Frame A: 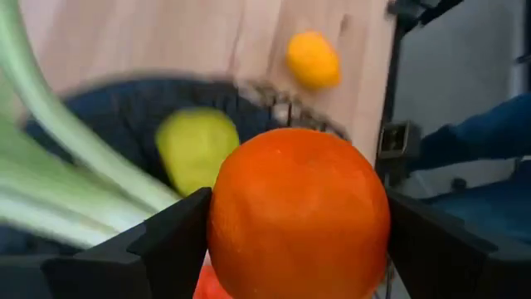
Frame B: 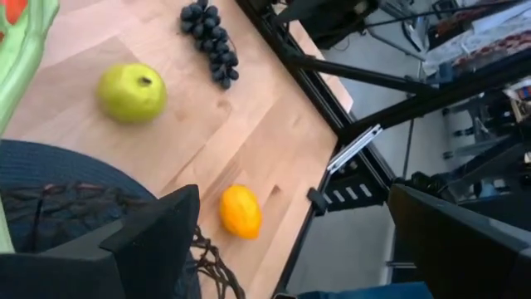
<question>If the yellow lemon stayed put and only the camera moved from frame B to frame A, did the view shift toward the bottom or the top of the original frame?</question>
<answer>The bottom.</answer>
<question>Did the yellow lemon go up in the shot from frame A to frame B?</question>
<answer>No.</answer>
